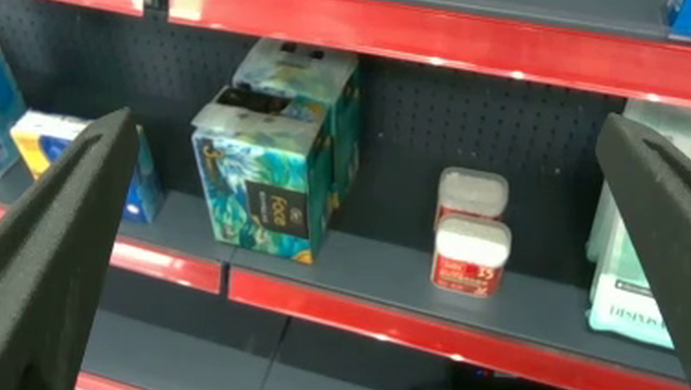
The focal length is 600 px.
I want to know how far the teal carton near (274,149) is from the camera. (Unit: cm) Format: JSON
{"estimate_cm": 61.5}

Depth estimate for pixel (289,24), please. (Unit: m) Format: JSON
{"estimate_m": 0.453}

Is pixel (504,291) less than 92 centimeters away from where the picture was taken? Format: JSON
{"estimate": true}

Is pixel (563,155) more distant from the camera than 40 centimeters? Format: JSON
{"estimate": true}

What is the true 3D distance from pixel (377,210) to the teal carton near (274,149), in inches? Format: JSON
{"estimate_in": 9.1}

